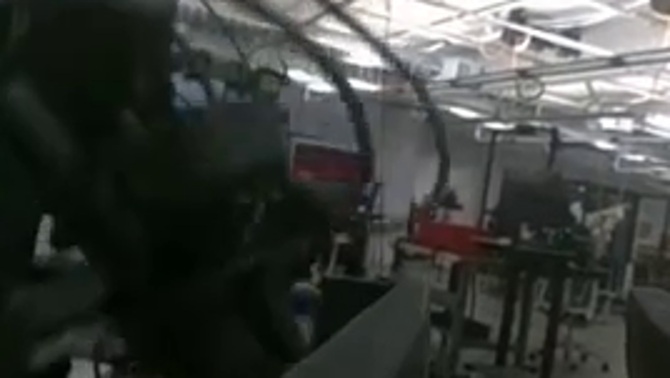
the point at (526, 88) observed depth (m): 5.26
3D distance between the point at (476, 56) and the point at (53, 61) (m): 5.10
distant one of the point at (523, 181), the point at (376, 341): point at (523, 181)
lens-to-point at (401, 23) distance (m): 5.24
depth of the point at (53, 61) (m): 0.34
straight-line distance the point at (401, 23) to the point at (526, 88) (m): 0.93
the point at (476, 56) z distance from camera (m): 5.26
